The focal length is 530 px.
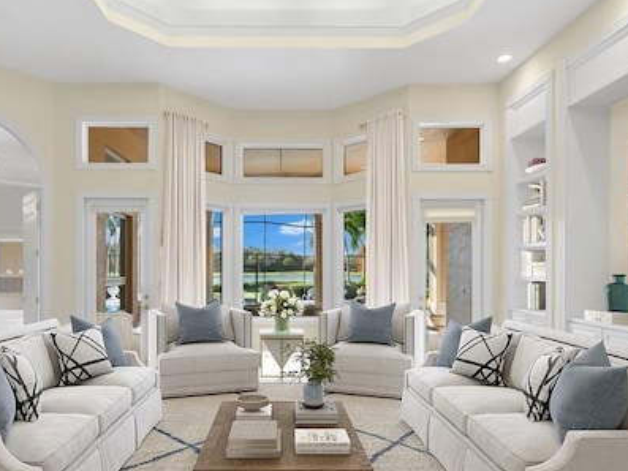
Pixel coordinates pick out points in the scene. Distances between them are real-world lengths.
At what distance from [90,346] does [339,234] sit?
3.84m

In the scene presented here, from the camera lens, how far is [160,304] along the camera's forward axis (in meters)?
5.89

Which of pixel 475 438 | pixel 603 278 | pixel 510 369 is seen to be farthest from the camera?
pixel 603 278

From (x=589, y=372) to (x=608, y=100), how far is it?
3.17 metres

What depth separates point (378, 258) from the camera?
6.23 metres

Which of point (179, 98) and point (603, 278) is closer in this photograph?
point (603, 278)

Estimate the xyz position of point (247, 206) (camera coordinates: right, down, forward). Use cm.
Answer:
(-86, -36, 683)

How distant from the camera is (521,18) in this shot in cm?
474

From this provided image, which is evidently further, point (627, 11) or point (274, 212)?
point (274, 212)

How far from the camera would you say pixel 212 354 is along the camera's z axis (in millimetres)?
4929

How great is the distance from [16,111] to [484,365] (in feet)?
17.1

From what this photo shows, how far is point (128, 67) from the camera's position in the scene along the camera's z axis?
5562mm

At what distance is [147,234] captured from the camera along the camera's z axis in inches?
235

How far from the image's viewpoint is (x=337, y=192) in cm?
687

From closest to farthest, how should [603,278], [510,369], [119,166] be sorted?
[510,369], [603,278], [119,166]

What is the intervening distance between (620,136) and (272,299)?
136 inches

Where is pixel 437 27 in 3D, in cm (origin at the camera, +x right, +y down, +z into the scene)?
(110, -186, 501)

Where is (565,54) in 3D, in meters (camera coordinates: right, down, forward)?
(2.18, -1.57, 4.90)

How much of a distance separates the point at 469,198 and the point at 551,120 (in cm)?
135

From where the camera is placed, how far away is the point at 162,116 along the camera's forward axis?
6039mm

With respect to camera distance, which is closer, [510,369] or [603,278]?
[510,369]

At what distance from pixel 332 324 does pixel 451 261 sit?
1777mm

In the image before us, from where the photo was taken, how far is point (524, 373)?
11.1 feet
